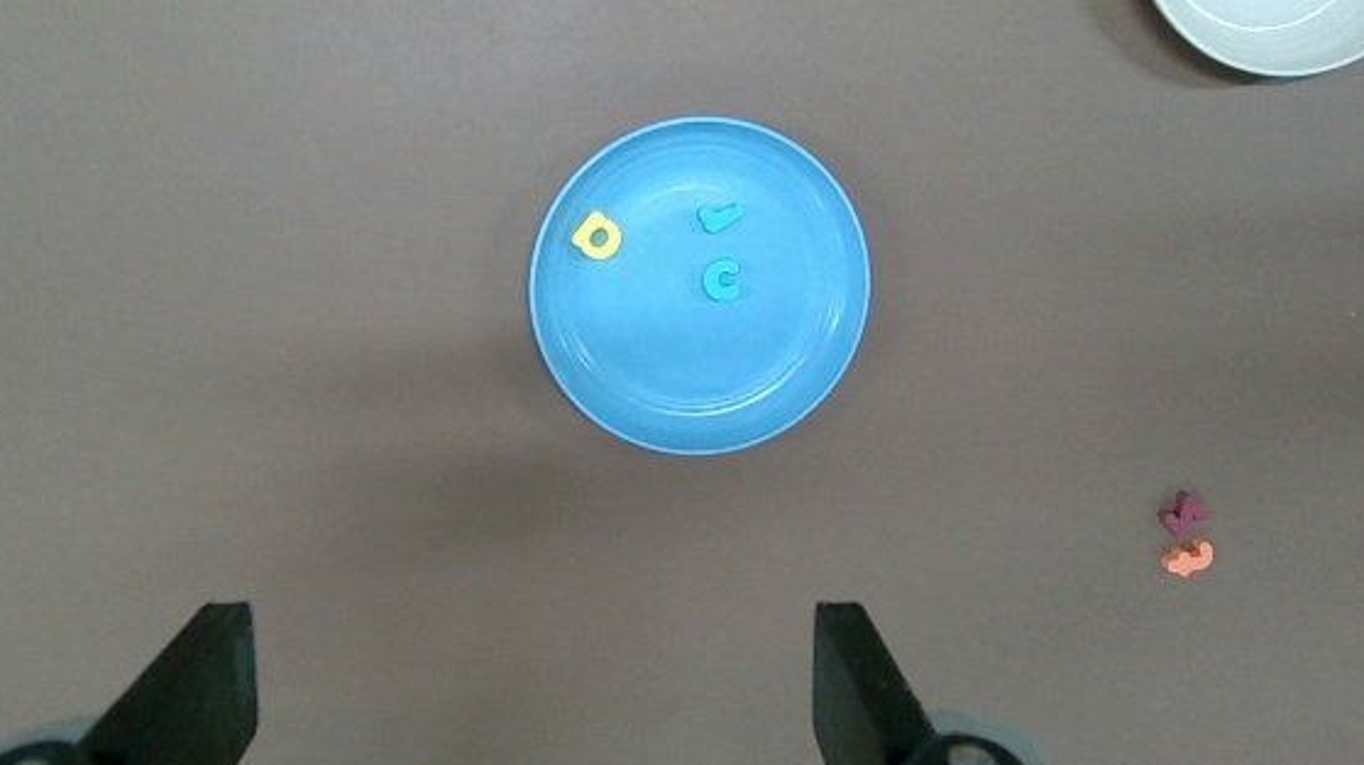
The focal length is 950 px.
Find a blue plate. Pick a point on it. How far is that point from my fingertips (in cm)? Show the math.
Where the fingertips would meet: pixel (537, 623), depth ≈ 16.4 cm
Blue plate: pixel (700, 272), depth ≈ 56.3 cm
Ahead = object depth − fingertip depth = 56.3 − 16.4 = 39.9 cm
Right of the fingertips ≈ 7.2 cm
Down from the fingertips ≈ -5.8 cm
Total distance = √(ahead² + right² + down²) = √(39.9² + 7.2² + (-5.8)²) = 41.0 cm
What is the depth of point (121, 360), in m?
0.557
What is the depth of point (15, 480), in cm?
56.2
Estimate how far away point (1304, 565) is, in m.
0.616
